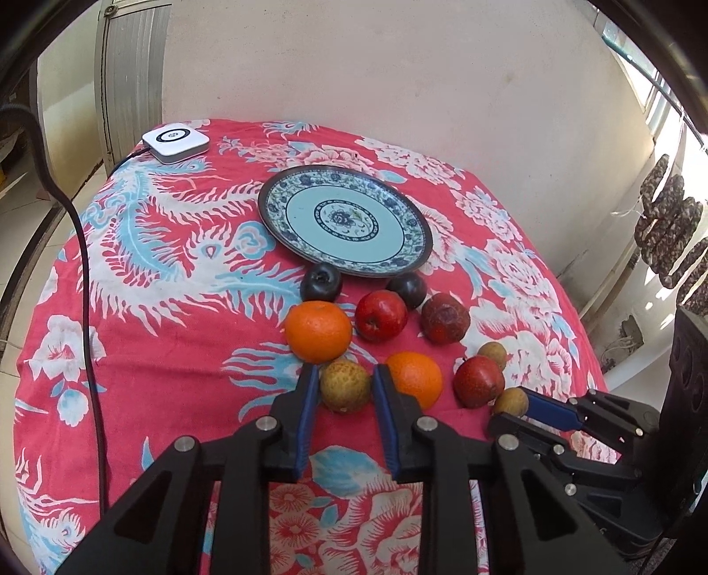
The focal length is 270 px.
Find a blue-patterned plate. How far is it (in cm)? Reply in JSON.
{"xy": [343, 218], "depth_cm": 22.2}
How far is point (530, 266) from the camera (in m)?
0.297
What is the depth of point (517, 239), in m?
0.334
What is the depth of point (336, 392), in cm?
11.7
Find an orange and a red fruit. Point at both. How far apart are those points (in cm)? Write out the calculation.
Orange: at (318, 330), depth ≈ 12.9 cm
Red fruit: at (382, 312), depth ≈ 14.5 cm
Gap in the image plane ≈ 3.4 cm
Depth gap = 14.5 - 12.9 = 1.6 cm
Straight-line distance = sqrt(gap in the image plane^2 + depth gap^2) = sqrt(3.4^2 + 1.6^2) = 3.8 cm
